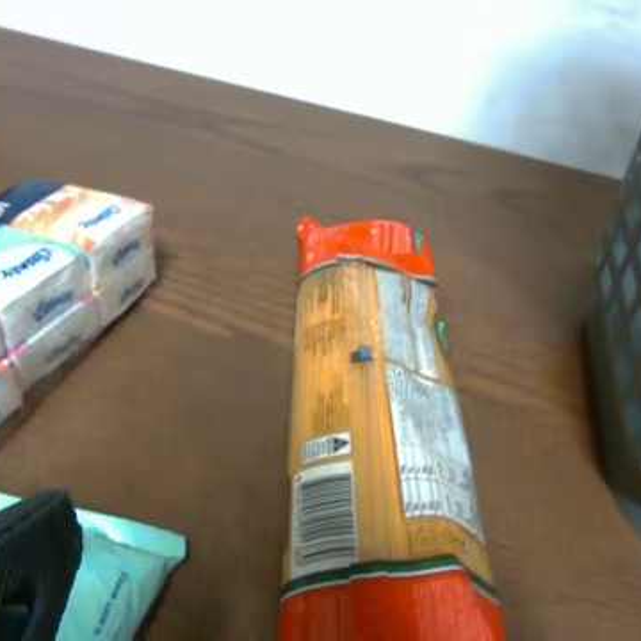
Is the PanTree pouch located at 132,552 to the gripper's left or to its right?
Left.
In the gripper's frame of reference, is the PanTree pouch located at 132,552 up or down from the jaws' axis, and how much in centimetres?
9.4 centimeters down in the tool frame.
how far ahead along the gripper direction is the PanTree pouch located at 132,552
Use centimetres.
About 7.8 centimeters.
